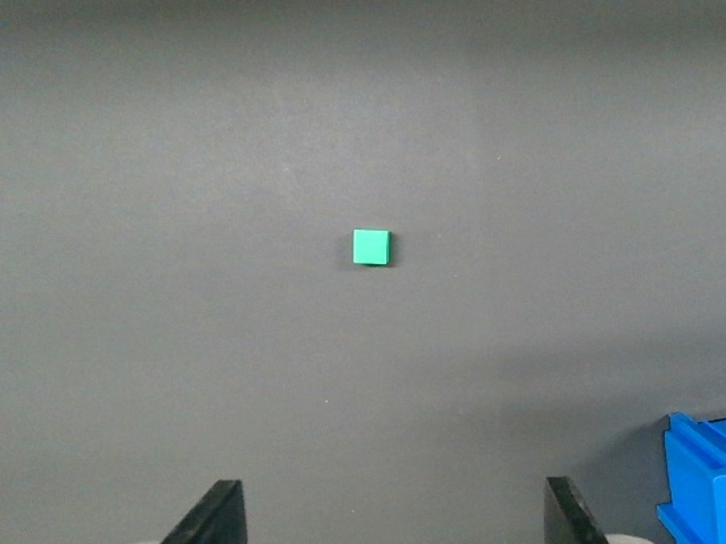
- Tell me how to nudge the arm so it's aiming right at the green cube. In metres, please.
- Left by 0.052 m / up by 0.105 m
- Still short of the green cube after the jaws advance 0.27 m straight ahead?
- Yes
